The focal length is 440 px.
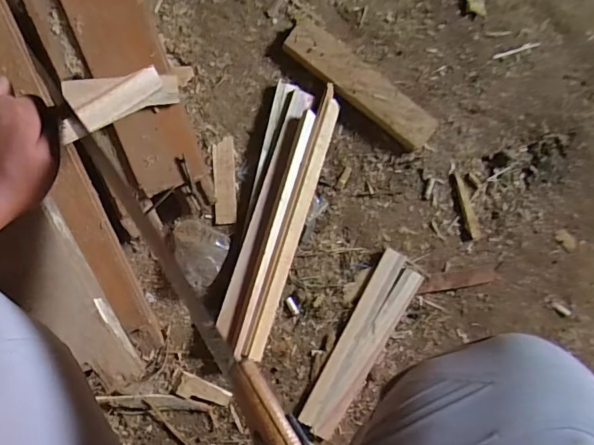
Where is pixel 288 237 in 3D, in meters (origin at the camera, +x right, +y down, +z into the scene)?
(-0.017, 0.024, 0.656)

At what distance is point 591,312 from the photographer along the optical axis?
0.81 m

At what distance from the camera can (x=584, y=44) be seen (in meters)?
0.81

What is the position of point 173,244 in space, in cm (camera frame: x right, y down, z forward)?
(-17.8, 3.1, 61.4)

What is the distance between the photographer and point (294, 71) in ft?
2.27

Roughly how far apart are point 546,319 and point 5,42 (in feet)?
2.79

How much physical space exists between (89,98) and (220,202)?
0.860ft

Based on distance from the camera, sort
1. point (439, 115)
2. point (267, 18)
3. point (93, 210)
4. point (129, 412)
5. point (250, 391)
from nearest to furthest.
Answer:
1. point (250, 391)
2. point (93, 210)
3. point (129, 412)
4. point (267, 18)
5. point (439, 115)

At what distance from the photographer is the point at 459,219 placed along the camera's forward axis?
0.75 metres

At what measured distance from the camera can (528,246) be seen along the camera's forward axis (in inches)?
30.42

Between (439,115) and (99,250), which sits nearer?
(99,250)

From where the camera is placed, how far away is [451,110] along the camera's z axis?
0.76 m

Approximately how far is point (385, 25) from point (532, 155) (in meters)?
0.31

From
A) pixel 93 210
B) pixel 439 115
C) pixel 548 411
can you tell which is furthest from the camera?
pixel 439 115

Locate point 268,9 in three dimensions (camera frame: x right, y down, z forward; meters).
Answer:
(-0.049, -0.304, 0.685)

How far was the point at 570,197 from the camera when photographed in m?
0.81

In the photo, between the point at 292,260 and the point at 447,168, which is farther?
the point at 447,168

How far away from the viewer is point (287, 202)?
65.2 cm

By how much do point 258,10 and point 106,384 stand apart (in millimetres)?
555

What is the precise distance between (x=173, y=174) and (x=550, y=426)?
470 millimetres

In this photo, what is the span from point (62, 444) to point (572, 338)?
78.6cm

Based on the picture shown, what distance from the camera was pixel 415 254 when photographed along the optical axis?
0.73 meters

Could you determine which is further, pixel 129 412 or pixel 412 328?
pixel 412 328
